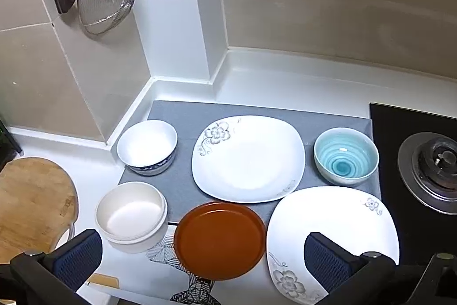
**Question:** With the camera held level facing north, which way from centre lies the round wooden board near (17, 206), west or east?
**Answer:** west

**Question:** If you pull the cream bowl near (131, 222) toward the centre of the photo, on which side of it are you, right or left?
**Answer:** right

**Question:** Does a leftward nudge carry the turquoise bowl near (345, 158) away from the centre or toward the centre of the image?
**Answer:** toward the centre

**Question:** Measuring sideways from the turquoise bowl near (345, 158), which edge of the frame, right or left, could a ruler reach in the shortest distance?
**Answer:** right

